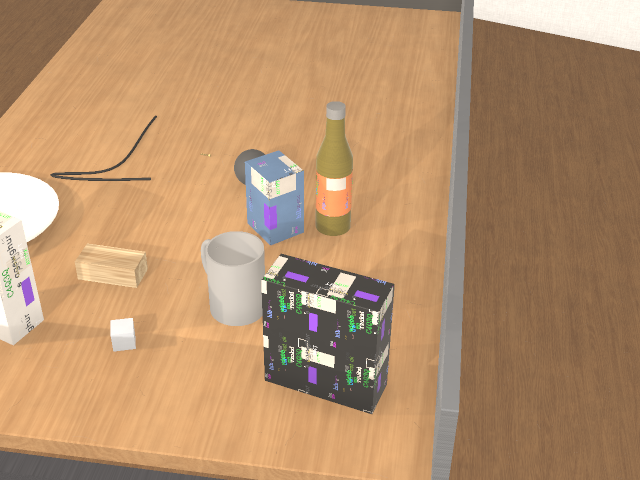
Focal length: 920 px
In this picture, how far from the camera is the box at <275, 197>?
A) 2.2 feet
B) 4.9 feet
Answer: B
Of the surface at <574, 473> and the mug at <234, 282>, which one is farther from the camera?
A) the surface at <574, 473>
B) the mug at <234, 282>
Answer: A
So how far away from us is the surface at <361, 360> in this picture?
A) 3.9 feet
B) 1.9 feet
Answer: A
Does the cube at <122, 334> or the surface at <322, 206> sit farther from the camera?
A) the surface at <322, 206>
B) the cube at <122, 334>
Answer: A
